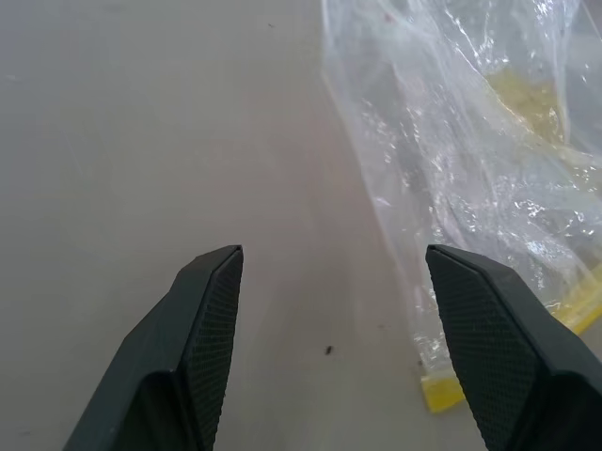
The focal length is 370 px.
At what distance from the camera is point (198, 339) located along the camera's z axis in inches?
2.56

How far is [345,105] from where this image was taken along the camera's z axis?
160mm

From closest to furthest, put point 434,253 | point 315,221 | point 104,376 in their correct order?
point 104,376 < point 434,253 < point 315,221

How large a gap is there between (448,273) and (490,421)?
3.3 cm

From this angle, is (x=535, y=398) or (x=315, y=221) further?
(x=315, y=221)

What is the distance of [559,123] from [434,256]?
15.8cm

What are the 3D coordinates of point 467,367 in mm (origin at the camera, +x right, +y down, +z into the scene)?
(36, 30, 81)

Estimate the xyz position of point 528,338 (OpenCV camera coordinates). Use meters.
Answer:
(0.037, 0.018, 0.061)

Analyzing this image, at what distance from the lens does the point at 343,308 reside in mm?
119

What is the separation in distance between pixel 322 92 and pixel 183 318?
0.127 meters

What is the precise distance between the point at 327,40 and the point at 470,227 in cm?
11.1

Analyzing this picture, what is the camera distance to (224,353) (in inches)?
3.14

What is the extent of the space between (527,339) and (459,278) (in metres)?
0.025

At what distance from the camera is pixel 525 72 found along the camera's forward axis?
212 millimetres

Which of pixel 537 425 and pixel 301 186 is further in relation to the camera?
pixel 301 186

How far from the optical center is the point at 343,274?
12.5 cm

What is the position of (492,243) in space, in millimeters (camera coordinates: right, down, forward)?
(71, 5, 138)

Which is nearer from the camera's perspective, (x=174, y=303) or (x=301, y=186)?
(x=174, y=303)

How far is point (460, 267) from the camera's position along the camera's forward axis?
0.273ft

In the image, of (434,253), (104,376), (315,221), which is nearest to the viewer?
(104,376)

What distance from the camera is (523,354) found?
61 millimetres

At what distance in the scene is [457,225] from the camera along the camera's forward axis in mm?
140

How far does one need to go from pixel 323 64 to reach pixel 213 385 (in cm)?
14.6
